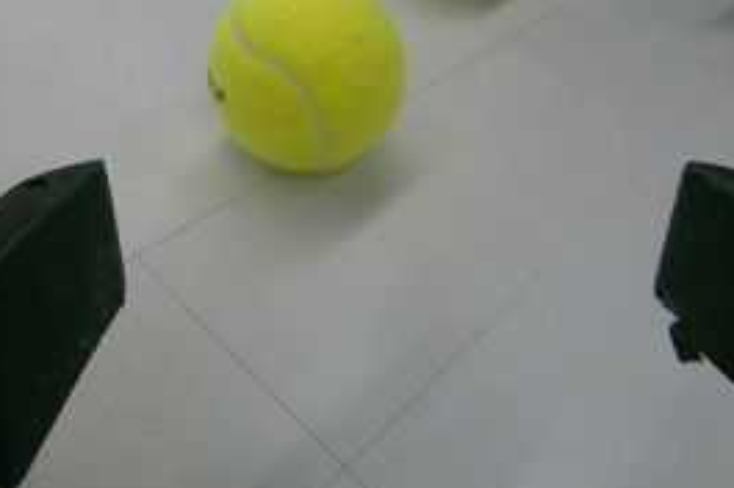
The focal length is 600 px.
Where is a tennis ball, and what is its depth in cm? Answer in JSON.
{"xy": [306, 54], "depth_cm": 17.3}
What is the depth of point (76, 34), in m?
0.26
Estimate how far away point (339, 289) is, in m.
0.18
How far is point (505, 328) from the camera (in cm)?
17.5
